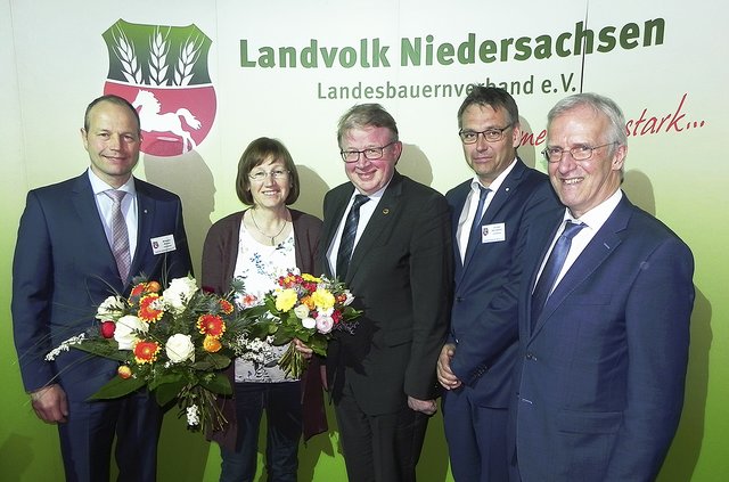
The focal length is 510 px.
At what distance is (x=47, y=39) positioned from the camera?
10.5 ft

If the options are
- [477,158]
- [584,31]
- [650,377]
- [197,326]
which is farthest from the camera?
[584,31]

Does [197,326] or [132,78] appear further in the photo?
[132,78]

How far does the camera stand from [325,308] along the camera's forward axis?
2.14 metres

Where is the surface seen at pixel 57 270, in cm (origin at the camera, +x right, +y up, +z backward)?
(-152, -15, -251)

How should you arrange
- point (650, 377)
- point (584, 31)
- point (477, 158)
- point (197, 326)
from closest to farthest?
point (650, 377) → point (197, 326) → point (477, 158) → point (584, 31)

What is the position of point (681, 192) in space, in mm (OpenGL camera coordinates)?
(1835, 283, -2926)

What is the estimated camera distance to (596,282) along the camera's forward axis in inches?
64.2

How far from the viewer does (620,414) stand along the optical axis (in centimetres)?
167

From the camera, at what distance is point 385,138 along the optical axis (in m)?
2.42

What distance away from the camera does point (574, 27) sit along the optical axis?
3.02m

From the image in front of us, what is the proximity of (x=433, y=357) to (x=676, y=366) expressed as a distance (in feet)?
3.47

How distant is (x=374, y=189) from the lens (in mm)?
2473

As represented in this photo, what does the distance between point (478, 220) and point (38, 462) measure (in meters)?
3.36

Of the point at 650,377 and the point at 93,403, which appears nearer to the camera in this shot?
the point at 650,377

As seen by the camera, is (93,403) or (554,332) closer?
(554,332)

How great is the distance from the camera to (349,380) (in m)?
2.51

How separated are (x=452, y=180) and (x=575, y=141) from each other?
167 cm

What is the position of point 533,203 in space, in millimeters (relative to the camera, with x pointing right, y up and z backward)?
(772, 171, -2307)

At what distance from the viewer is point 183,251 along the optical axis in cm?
287

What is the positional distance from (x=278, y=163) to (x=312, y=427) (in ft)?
4.96

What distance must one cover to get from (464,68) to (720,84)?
4.63 ft

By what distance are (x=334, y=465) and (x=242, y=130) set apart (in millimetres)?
2435
